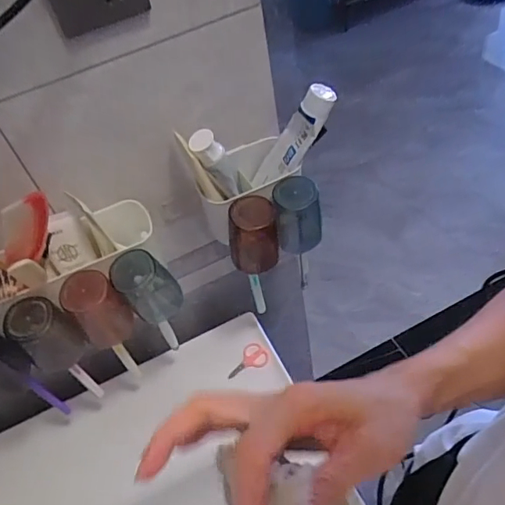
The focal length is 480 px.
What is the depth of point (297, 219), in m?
0.567
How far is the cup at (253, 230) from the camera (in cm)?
57.7
